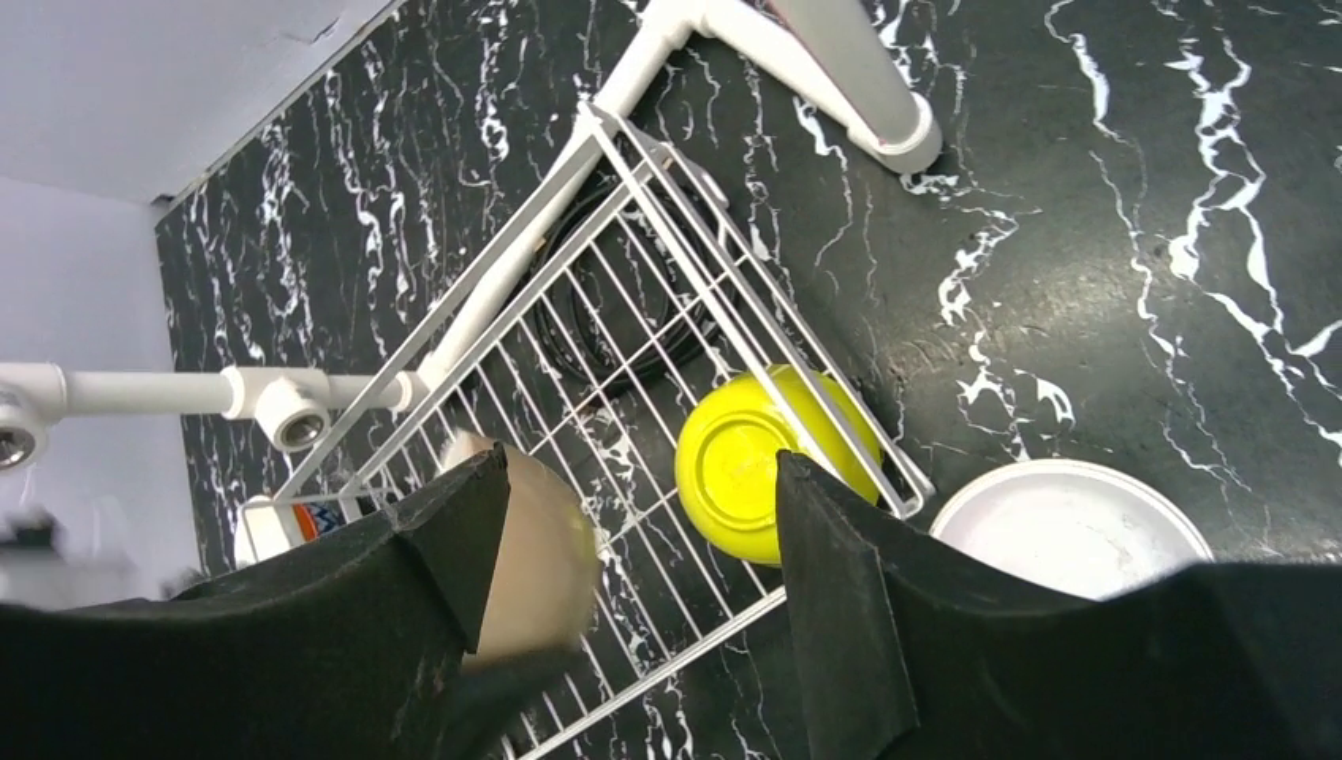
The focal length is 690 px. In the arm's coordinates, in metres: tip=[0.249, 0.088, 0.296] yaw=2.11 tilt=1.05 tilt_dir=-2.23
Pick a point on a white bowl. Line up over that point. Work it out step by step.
White bowl: pixel (1059, 521)
Spot straight below the gripper: (870, 446)
Offset right in the image ~ 0.069 m
Offset up in the image ~ -0.037 m
Image right, in the arm's axes = (cos(yaw), sin(yaw)) = (cos(2.11), sin(2.11)) = (-0.513, 0.858)
Image up, in the arm's axes = (-sin(yaw), cos(yaw)) = (-0.858, -0.513)
Move = offset right * image right + offset up * image up = 0.069 * (-0.513, 0.858) + (-0.037) * (-0.858, -0.513) = (-0.004, 0.078) m
Goal = tip + move = (0.249, 0.088) + (-0.004, 0.078) = (0.245, 0.166) m
Distance to move = sqrt((-0.004)**2 + 0.078**2) = 0.078 m
Lined up before the move (within 0.02 m)? 0.078 >= 0.02, so no
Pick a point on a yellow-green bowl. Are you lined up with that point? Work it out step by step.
Yellow-green bowl: pixel (738, 431)
Spot straight below the gripper: (870, 446)
Offset right in the image ~ -0.069 m
Offset up in the image ~ 0.007 m
Image right, in the arm's axes = (cos(yaw), sin(yaw)) = (cos(2.11), sin(2.11)) = (-0.513, 0.858)
Image up, in the arm's axes = (-sin(yaw), cos(yaw)) = (-0.858, -0.513)
Move = offset right * image right + offset up * image up = -0.069 * (-0.513, 0.858) + 0.007 * (-0.858, -0.513) = (0.029, -0.063) m
Goal = tip + move = (0.249, 0.088) + (0.029, -0.063) = (0.278, 0.025) m
Distance to move = sqrt(0.029**2 + (-0.063)**2) = 0.069 m
Lined up (within 0.02 m)? 0.069 >= 0.02, so no
